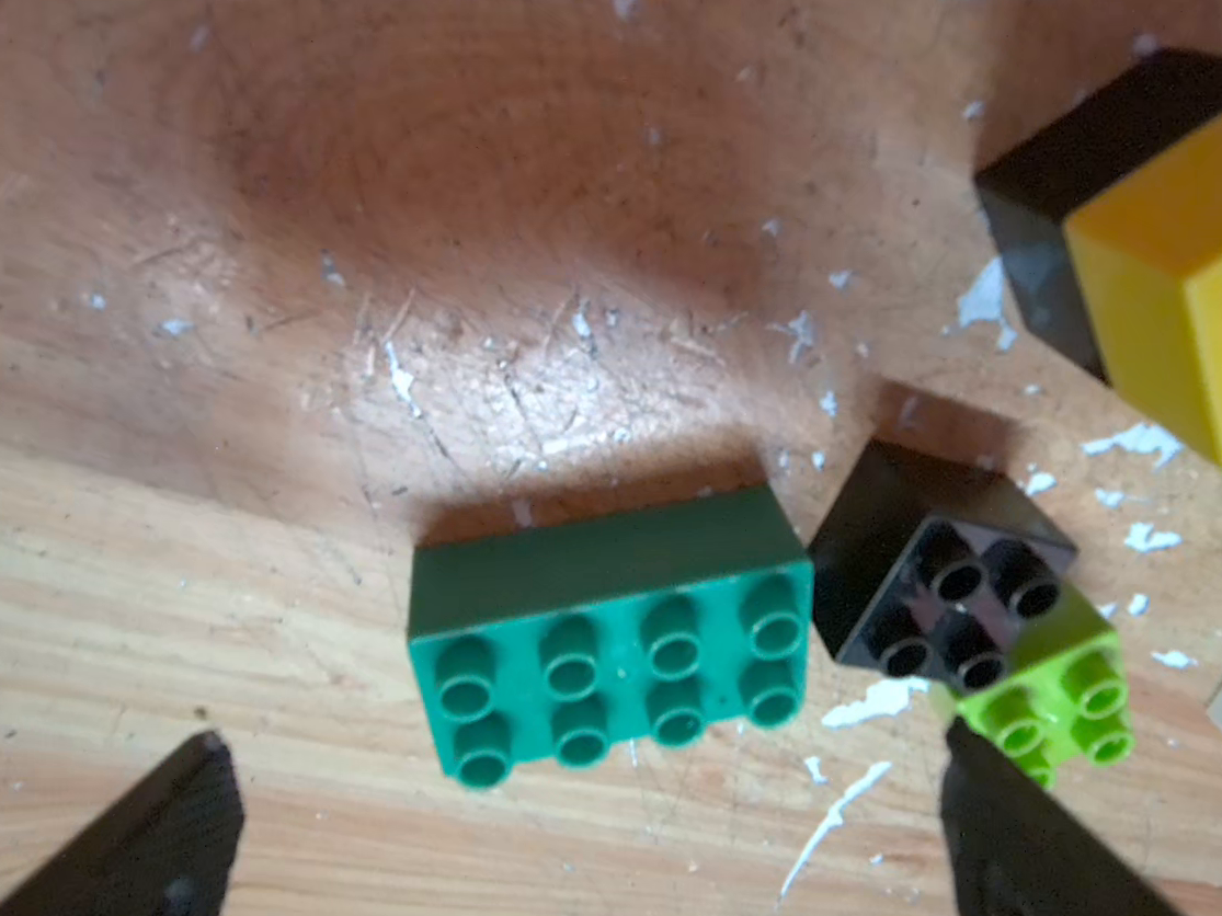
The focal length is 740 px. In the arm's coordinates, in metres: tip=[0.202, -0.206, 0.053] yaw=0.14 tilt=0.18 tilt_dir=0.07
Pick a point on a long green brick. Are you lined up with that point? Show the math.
Long green brick: pixel (598, 633)
Where the gripper would land: (553, 631)
Error right in the picture ≈ 0.007 m
Error up in the picture ≈ -0.002 m
Picture right, in the arm's axes = (cos(yaw), sin(yaw)) = (cos(0.14), sin(0.14)) = (0.990, 0.140)
Picture up, in the arm's axes = (-sin(yaw), cos(yaw)) = (-0.140, 0.990)
Move = error right × picture right + error up × picture up = 0.007 × (0.990, 0.140) + (-0.002) × (-0.140, 0.990) = (0.007, -0.001) m
New position = tip + move = (0.202, -0.206) + (0.007, -0.001) = (0.209, -0.207) m
Length of the move = √(0.007² + (-0.001)²) = 0.007 m
Lined up (within 0.02 m)? 0.007 < 0.02, so yes
